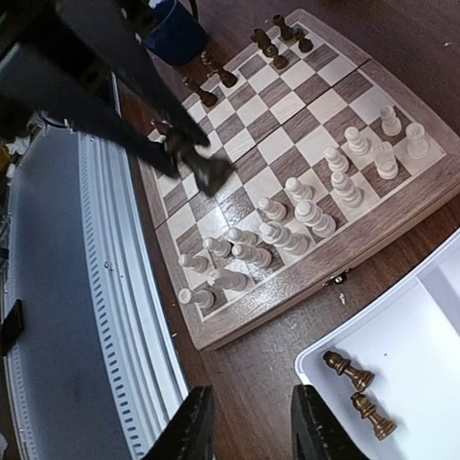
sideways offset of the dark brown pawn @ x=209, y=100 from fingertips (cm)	4.7 to the left
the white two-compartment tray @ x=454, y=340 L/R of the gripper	right
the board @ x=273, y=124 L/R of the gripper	right
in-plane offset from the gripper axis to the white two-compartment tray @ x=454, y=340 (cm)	14.7 to the right, 6.5 down
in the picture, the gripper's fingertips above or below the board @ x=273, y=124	below
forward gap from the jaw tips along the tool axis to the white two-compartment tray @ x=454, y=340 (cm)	8.1
